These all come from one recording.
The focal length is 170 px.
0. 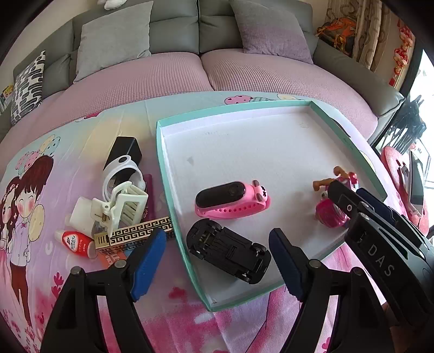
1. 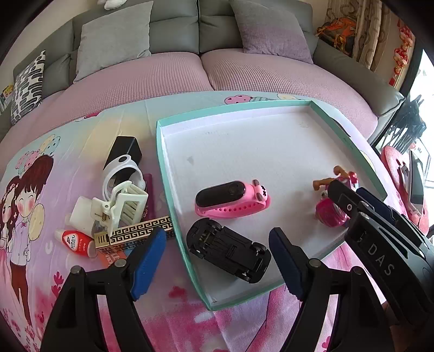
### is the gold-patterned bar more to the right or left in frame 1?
left

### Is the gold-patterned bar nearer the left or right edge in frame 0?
left

